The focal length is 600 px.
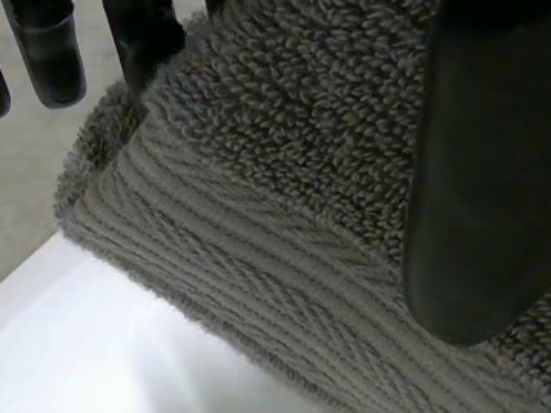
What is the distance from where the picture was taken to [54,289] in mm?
524

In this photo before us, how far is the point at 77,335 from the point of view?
43.5cm

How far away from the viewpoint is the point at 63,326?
0.459m

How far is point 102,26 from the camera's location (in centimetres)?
60.8

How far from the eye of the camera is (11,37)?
0.576 m

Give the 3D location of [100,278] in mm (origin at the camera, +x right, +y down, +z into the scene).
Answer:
(-144, 59, 485)

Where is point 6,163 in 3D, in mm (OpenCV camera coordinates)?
(-271, -44, 598)

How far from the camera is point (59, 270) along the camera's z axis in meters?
0.547

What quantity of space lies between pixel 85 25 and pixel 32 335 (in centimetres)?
30.9

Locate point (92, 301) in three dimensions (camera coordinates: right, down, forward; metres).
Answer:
(-0.144, 0.075, 0.462)

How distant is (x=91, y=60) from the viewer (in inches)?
24.12

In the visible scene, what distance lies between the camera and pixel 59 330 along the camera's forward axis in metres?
0.456

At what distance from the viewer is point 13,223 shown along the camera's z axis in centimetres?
61.3
